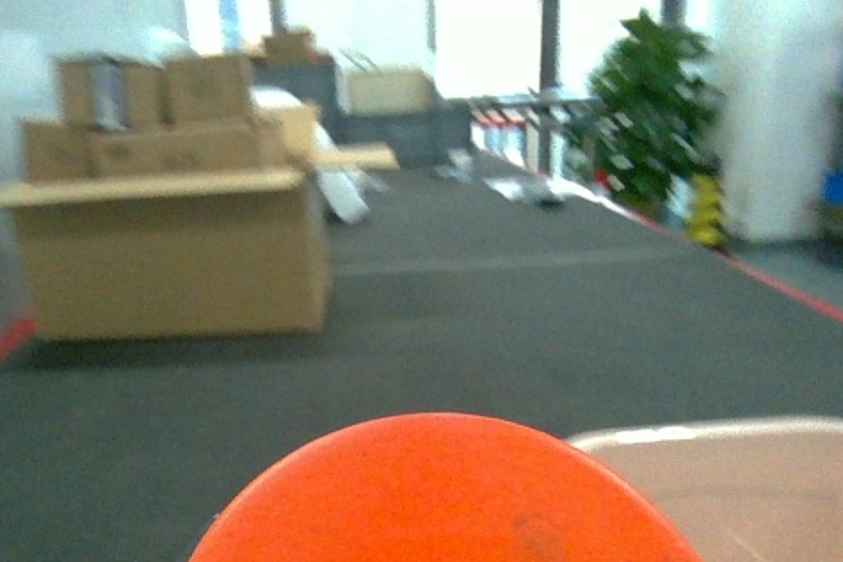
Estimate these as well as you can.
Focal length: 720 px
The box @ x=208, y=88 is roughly 84 mm across.
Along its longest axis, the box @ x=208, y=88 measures 123 mm.
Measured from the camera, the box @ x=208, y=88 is 1044 mm away.
